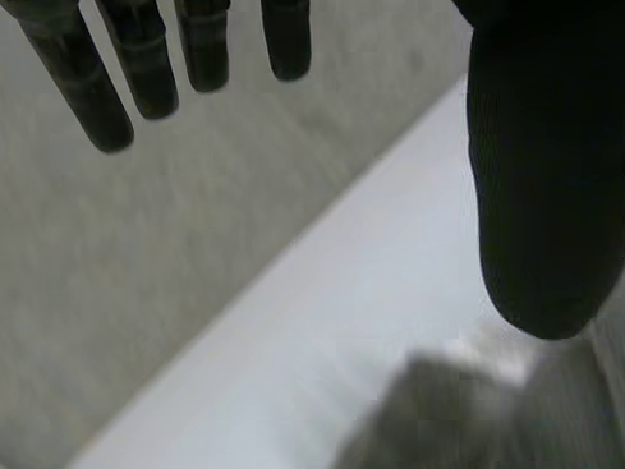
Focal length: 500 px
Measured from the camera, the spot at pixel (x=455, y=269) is 43 cm away.
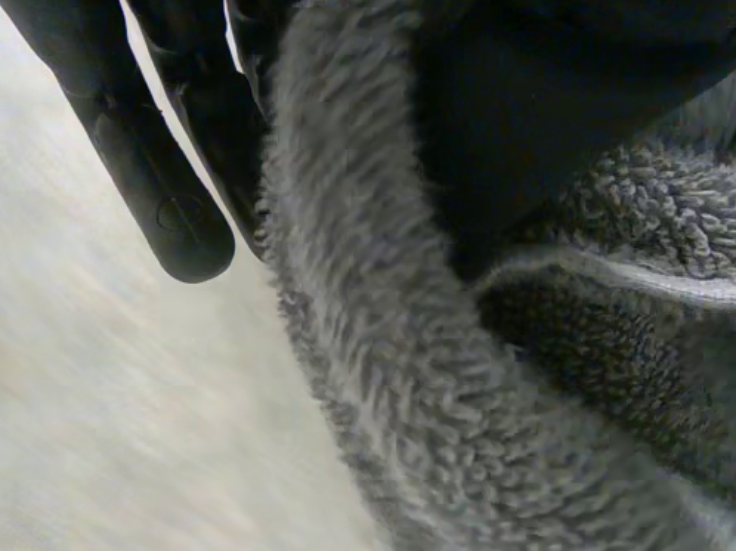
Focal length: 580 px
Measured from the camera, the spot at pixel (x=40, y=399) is 54 cm away.
